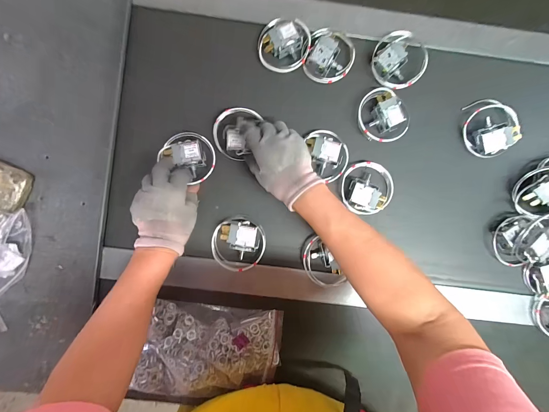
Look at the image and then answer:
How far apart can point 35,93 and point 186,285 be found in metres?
0.38

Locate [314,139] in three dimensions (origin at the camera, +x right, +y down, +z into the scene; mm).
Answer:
(62, -105, 405)

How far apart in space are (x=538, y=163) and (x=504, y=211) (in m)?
0.10

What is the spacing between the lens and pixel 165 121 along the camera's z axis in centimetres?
50.9

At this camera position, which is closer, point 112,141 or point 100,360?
point 100,360

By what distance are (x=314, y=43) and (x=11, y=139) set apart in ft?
1.61

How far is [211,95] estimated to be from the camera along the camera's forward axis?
0.54 meters

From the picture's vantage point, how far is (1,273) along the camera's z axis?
0.38 metres

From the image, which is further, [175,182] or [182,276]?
[182,276]

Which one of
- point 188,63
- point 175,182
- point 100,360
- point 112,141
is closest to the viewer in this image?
point 100,360

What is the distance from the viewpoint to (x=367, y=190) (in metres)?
0.41

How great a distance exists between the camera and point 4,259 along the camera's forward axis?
0.38 m

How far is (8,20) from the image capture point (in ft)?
1.29

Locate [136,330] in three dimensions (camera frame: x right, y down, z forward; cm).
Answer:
(-15.6, 14.2, 29.3)

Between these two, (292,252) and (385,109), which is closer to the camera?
(385,109)

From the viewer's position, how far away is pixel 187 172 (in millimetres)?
383

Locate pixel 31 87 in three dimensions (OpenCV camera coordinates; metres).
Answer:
(-0.378, -0.183, 0.400)

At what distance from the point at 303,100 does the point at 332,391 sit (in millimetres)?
534

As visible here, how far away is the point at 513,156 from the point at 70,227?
29.64 inches

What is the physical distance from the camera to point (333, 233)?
309 mm

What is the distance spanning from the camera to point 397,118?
0.41m

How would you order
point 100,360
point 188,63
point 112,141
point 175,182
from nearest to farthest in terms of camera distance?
point 100,360
point 175,182
point 112,141
point 188,63

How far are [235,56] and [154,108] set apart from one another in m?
0.19
